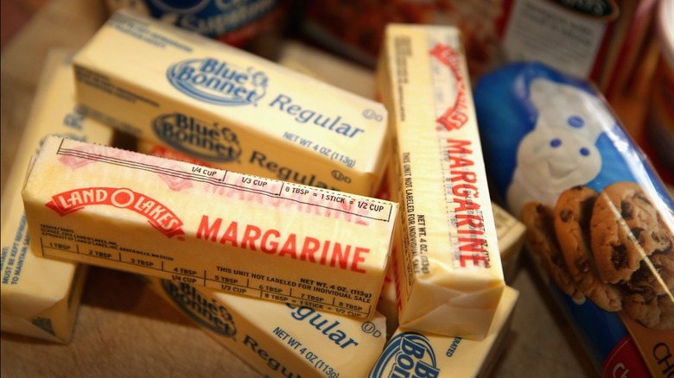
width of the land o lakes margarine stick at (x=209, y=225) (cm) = 4
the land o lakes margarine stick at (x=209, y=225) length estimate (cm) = 12
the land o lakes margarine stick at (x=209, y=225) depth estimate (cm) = 33
